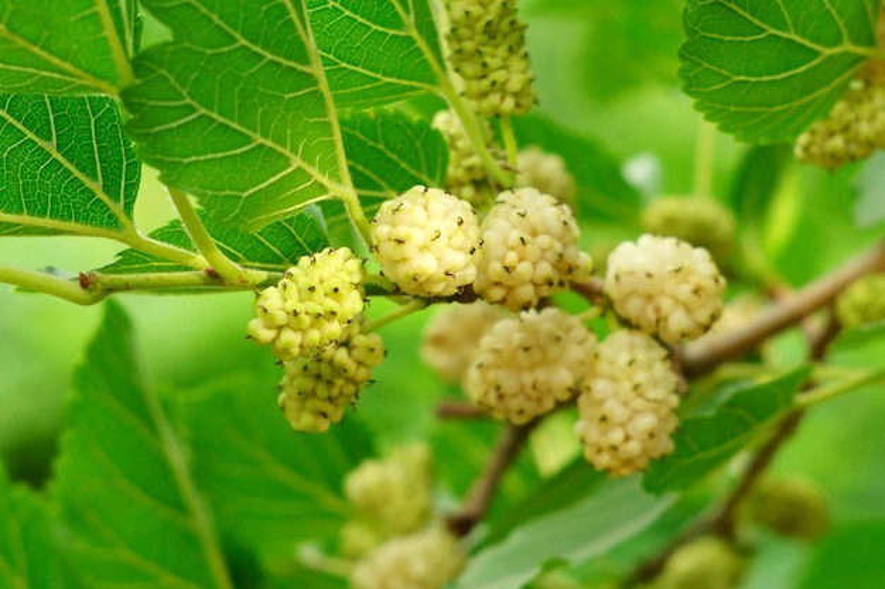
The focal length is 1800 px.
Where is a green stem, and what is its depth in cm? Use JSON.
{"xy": [211, 245], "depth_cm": 21.6}
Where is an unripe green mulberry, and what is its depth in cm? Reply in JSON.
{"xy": [628, 404], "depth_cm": 23.2}
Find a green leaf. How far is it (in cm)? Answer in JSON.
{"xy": [235, 243], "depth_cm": 22.5}
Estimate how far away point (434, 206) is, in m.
0.213
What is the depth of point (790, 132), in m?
0.244
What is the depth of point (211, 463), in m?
0.332
